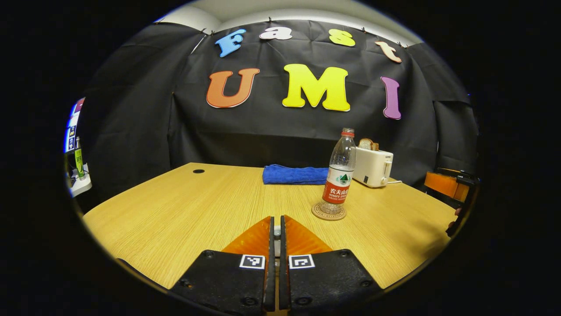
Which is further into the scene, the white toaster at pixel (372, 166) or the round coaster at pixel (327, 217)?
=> The white toaster
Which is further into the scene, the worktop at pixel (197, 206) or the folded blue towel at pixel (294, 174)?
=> The folded blue towel
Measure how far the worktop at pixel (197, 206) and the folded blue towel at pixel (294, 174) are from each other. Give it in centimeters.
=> 35.8 centimeters
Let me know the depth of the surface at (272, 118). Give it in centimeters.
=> 62.7 centimeters
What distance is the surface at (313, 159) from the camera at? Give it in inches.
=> 25.6 inches
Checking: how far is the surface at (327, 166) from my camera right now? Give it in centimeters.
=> 65.6 centimeters
